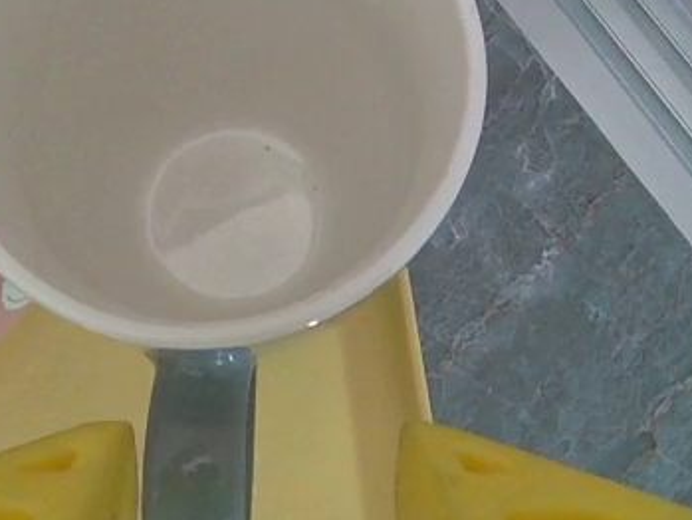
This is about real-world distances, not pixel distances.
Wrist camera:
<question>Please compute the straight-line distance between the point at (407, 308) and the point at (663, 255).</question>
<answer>7.6 centimeters</answer>
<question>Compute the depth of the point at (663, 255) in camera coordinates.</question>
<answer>22.0 centimeters</answer>
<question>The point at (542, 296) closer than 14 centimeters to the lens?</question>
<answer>no</answer>
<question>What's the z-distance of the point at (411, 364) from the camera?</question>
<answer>19.3 centimeters</answer>
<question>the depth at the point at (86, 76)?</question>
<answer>13.1 centimeters</answer>
